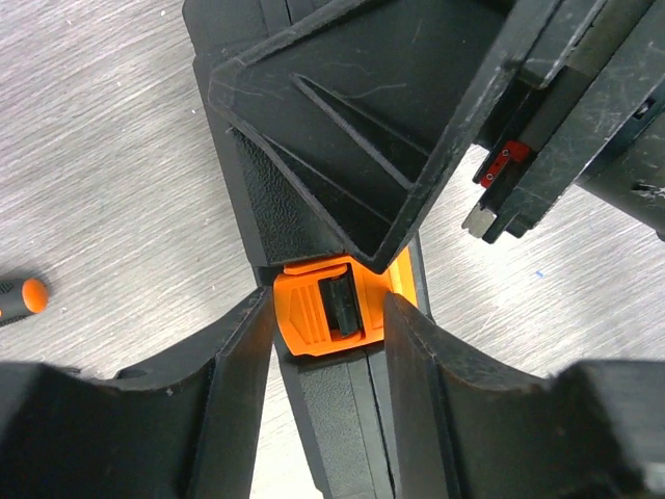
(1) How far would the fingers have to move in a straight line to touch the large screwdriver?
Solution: 8.6 inches
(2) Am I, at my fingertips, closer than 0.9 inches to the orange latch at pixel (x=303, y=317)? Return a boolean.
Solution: true
